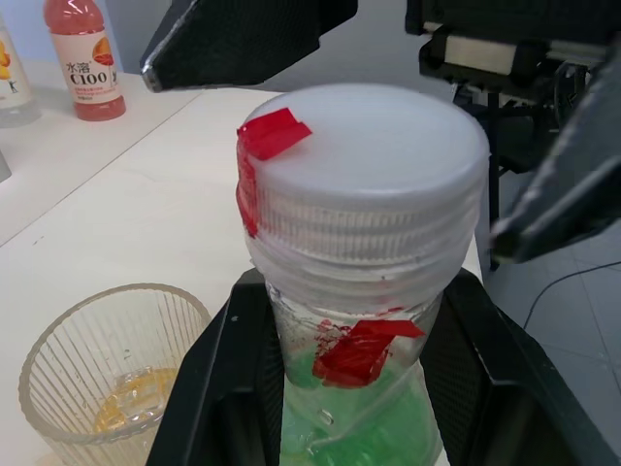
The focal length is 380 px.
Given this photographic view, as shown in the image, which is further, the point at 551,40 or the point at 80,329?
the point at 80,329

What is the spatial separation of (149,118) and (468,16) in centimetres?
50.6

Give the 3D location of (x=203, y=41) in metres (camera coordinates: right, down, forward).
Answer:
(-0.020, -0.035, 0.069)

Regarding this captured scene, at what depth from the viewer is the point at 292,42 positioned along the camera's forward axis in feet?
0.29

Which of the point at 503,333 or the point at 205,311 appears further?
the point at 205,311

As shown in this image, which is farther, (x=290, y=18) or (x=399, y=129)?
(x=290, y=18)

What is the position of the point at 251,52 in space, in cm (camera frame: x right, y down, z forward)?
(-1.2, -3.8, 7.9)

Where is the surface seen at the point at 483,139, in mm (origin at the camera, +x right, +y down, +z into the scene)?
(28, -15, 61)

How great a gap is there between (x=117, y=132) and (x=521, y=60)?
499mm

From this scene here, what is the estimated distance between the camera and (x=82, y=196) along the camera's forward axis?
37.6 centimetres

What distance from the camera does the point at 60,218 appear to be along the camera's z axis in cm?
34.9

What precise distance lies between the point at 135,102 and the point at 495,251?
2.008 feet

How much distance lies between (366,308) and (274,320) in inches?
0.76

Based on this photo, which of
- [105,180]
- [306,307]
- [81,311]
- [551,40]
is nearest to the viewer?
[306,307]

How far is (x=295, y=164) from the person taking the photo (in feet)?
0.17

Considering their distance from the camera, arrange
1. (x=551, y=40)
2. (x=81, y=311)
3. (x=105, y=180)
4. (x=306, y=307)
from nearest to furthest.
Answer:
(x=306, y=307), (x=551, y=40), (x=81, y=311), (x=105, y=180)

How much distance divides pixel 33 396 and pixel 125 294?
5.1 centimetres

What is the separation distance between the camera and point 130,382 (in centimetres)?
19.0

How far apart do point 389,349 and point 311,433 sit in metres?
0.04

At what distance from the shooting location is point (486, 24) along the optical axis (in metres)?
0.09

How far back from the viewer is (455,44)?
4.02 inches

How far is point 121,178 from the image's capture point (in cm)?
40.4

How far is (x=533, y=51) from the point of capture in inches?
3.41
